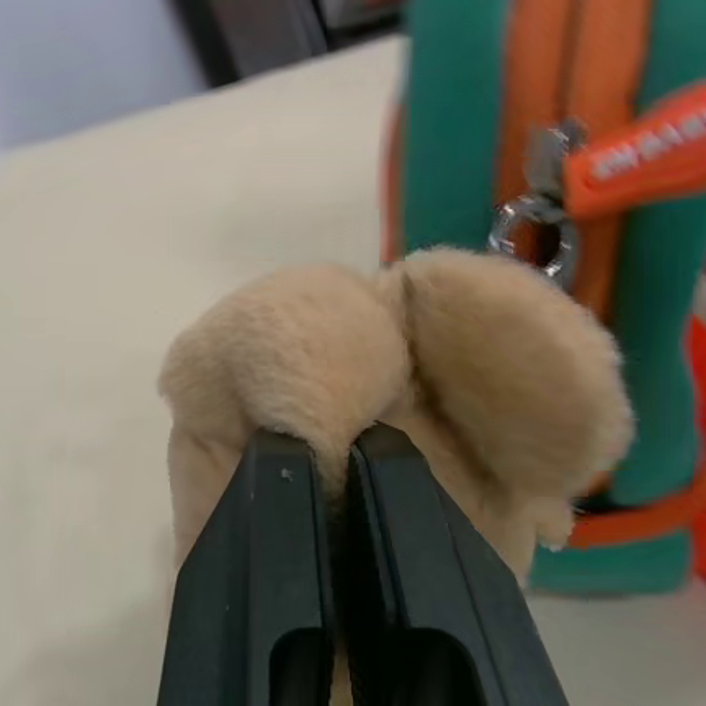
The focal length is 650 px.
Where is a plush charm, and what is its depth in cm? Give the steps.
Pixel: (455, 347)
Endpoints: (166, 400), (632, 420)
Size in pixels = sqrt((632 - 166)**2 + (420 - 400)**2) = 466 px
Real size ~ 7.3 cm
Depth = focal length * real size / size in pixels = 650 * 7.3 / 466 = 10.2 cm
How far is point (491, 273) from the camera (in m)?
0.096
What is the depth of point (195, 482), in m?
0.109
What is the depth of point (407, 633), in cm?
6.1
